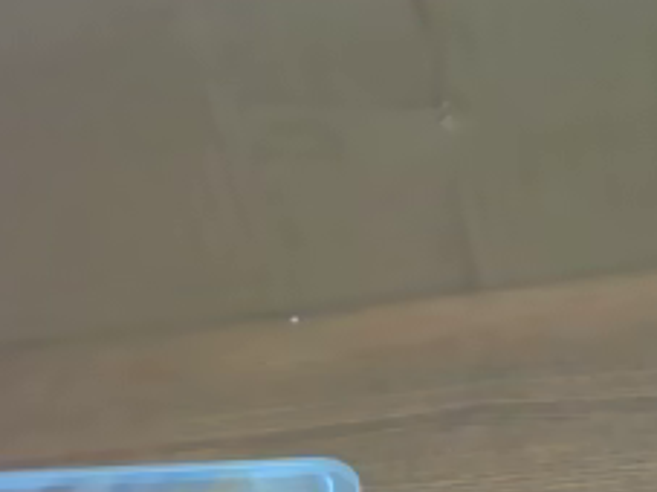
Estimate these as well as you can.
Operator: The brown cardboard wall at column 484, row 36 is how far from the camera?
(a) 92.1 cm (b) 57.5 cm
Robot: (b) 57.5 cm
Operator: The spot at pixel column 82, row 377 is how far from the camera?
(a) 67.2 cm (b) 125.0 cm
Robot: (a) 67.2 cm
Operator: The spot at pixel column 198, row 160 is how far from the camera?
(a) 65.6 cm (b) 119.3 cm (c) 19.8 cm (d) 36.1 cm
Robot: (a) 65.6 cm
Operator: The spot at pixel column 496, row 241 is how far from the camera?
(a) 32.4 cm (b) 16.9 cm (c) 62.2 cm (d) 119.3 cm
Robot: (c) 62.2 cm
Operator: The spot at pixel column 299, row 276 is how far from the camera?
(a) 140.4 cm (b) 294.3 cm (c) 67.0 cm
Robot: (c) 67.0 cm
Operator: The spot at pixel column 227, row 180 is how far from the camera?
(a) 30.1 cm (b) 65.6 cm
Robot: (b) 65.6 cm
